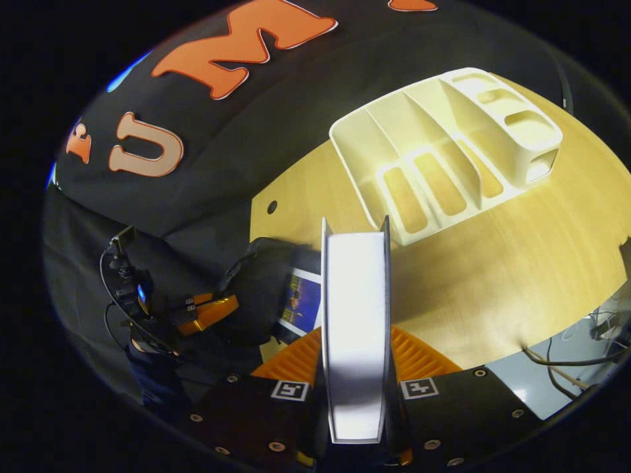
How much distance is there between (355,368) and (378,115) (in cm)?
42.5

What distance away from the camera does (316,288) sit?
17.39 inches

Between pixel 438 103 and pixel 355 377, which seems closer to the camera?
pixel 355 377

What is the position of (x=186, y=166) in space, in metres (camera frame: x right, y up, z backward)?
(-0.470, 0.279, -0.613)

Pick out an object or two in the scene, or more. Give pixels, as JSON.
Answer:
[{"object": "white bookshelf", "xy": [447, 144]}]

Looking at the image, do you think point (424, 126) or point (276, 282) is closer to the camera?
point (424, 126)

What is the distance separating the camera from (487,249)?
0.26 metres

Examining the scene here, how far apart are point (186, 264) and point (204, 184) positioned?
48.8 centimetres

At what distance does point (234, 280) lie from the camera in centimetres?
37.3

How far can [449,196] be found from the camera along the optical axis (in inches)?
13.15

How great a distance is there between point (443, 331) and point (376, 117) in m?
0.46

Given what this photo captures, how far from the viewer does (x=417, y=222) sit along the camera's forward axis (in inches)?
14.46

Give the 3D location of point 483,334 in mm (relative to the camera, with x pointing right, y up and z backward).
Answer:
(260, -181, -222)

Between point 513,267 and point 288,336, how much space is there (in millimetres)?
515

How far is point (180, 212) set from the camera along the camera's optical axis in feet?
2.76

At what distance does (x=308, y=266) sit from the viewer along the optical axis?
1.570 feet

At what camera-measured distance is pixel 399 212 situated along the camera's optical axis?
0.40 metres
